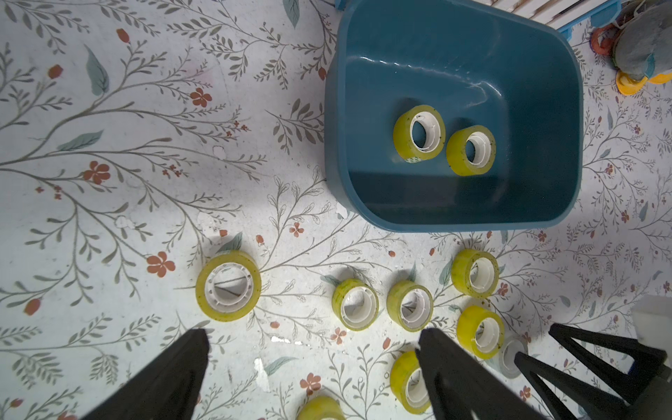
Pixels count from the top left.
Does the width of the tape at pixel (423, 114) exceed 10 cm? True or false?
false
What would you say the width of the roll at pixel (477, 134) is (cm)? A rough figure will do. Tell me briefly.
5 cm
What's the length of the vector from the tape at pixel (423, 114) to the roll at pixel (477, 134) (cm)? A rough figure will do. Tell me briefly.
Approximately 7 cm.
